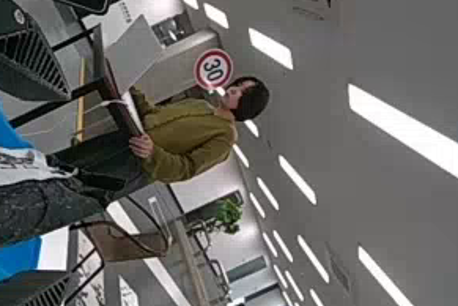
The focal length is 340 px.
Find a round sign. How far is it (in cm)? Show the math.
Pixel: (213, 70)
Opposite edges: (213, 49), (213, 90)
Size in pixels = 90 - 49 = 41 px
True size ≈ 44.5 cm
Distance from the camera = focal length × true size / size in pixels = 340 × 44.5 / 41 = 369.0 cm
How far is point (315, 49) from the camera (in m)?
3.566
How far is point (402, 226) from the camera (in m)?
3.337
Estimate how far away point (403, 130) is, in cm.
262.4
